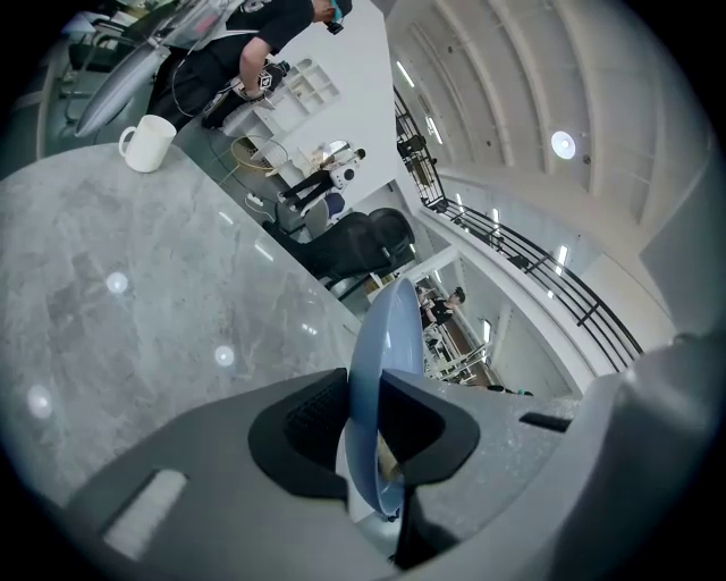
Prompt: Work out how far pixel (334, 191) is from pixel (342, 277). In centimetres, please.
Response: 279.3 cm.

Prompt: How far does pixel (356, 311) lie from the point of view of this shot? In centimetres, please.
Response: 306.6 cm.

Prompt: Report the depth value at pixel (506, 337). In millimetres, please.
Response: 3336 mm.

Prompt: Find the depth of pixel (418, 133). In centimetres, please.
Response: 371.1 cm.

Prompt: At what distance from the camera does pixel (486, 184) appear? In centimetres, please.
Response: 414.3 cm.

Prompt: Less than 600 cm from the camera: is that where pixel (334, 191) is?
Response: Yes.

